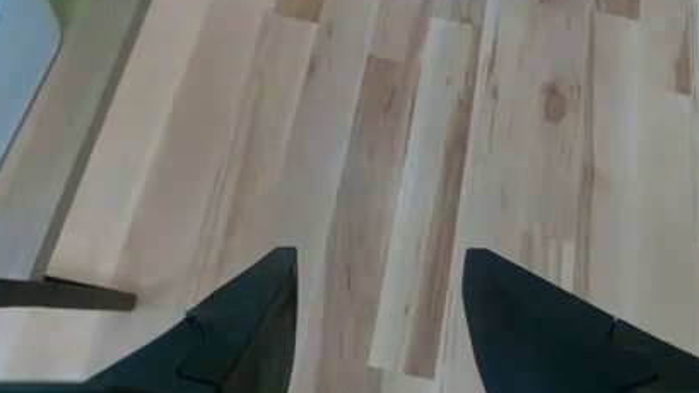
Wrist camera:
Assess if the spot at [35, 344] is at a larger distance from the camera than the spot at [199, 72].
no
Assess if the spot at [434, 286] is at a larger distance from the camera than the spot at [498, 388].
yes
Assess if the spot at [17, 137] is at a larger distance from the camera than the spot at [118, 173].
no
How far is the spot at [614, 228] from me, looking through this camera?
0.414 meters
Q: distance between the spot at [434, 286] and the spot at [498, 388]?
0.301 meters
